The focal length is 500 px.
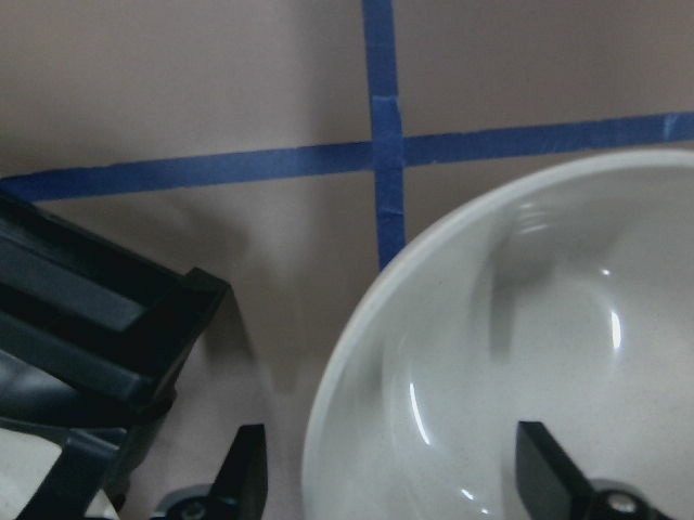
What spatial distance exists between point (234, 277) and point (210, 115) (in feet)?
0.183

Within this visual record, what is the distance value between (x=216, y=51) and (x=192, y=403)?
12.4cm

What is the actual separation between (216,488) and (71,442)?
68mm

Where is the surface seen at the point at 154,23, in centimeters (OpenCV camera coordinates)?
(-6.2, -7.6, 15.9)

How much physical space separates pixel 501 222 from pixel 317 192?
0.209 ft

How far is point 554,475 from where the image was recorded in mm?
119

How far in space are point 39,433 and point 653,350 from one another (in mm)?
210

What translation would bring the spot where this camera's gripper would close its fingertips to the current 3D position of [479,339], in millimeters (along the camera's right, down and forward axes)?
(35, -29, 25)

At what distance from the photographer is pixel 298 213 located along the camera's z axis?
0.574 ft

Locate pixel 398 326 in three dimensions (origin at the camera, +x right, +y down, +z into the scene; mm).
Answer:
(17, 22, 173)

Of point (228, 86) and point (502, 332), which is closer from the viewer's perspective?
point (228, 86)

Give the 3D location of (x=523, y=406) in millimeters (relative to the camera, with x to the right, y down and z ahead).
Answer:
(66, 55, 190)

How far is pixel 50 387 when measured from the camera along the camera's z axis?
155mm

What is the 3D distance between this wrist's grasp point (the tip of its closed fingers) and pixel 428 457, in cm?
3.2

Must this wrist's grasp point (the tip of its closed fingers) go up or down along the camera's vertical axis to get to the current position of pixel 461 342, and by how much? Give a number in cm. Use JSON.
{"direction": "up", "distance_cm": 2.8}

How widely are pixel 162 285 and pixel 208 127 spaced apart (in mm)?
54

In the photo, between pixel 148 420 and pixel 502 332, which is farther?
pixel 502 332

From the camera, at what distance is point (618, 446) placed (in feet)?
0.622

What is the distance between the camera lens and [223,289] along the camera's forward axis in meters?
0.175

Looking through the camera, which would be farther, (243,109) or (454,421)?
(454,421)

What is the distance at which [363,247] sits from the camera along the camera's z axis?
179 millimetres

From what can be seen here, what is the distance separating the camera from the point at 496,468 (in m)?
0.190

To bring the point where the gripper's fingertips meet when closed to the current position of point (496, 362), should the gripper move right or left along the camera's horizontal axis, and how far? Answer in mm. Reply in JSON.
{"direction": "right", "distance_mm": 42}

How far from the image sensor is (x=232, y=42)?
0.531 feet

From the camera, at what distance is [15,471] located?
0.162 meters
